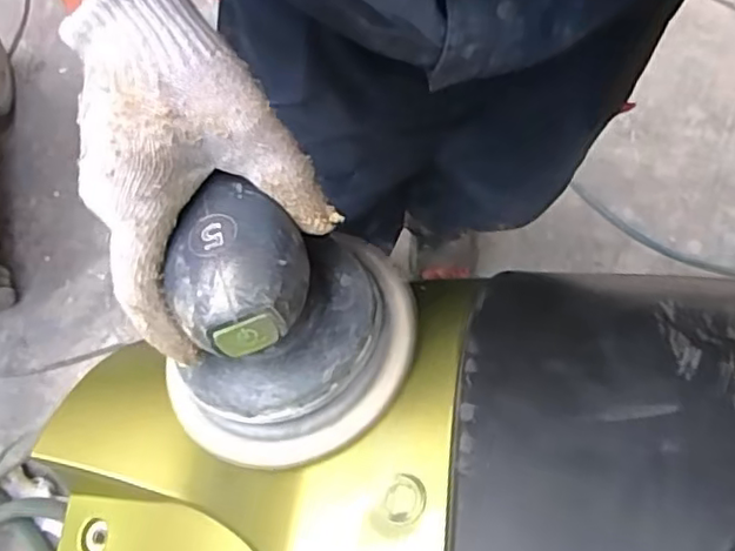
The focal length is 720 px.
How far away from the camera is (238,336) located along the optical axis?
0.323 metres

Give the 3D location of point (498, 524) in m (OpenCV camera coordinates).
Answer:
(0.061, 0.117, 0.340)

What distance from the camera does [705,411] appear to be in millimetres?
352

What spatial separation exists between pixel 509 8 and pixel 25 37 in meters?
1.489

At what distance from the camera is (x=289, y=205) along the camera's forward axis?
35.1 cm

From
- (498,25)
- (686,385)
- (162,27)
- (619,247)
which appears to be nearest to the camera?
(162,27)

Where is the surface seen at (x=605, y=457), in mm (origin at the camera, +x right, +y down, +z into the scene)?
(112, 86, 342)

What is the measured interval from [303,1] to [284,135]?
0.638 ft

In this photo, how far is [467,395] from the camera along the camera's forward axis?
1.261 feet

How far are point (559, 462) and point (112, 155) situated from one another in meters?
0.252

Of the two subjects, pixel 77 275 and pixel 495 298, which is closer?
pixel 495 298

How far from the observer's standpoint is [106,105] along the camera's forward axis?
1.083 feet

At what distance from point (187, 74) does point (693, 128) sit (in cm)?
139.7

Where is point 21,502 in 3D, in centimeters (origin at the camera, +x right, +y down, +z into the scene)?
(-62.4, 40.9, 129.2)

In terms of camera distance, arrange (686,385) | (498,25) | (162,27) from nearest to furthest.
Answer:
(162,27) < (686,385) < (498,25)

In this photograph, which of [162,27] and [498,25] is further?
[498,25]

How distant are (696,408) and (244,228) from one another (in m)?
0.235

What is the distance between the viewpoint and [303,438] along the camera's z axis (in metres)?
0.386

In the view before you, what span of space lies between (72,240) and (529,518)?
1332 millimetres

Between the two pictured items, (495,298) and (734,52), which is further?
(734,52)

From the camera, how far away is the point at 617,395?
1.200 feet

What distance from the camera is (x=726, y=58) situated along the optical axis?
5.005ft

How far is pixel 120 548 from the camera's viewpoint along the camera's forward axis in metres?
0.522
